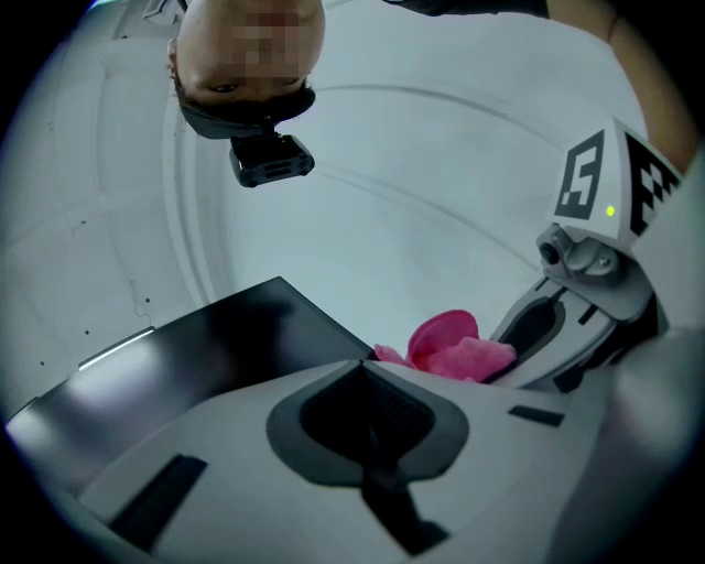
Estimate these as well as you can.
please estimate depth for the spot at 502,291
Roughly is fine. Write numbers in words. thirteen inches
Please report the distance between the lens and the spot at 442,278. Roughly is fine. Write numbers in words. seventeen inches
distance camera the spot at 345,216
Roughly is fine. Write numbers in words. twenty-one inches
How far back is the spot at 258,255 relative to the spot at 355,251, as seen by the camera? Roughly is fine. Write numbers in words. nineteen inches
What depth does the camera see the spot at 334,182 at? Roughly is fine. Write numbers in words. twenty inches
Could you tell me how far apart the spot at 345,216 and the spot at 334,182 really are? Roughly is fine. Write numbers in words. five inches
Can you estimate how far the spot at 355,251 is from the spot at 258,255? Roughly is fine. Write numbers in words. thirty-three inches
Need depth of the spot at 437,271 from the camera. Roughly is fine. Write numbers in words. seventeen inches
